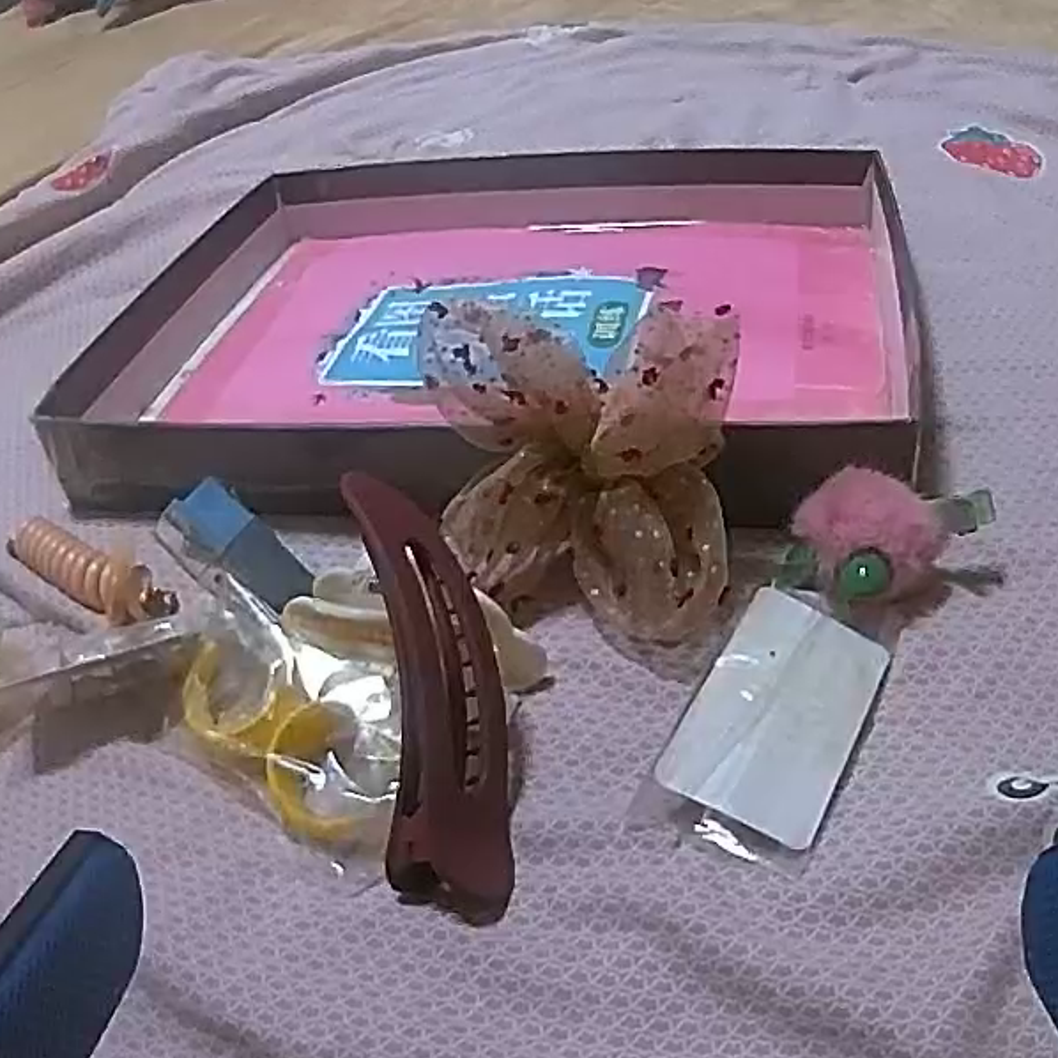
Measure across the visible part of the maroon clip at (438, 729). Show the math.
Actual size ~ 10.2 cm
Edges: (411, 501), (461, 916)
Size in the image = sqrt((461 - 411)**2 + (916 - 501)**2) = 418 px
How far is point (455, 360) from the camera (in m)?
0.29
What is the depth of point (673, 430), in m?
0.28
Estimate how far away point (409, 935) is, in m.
0.24
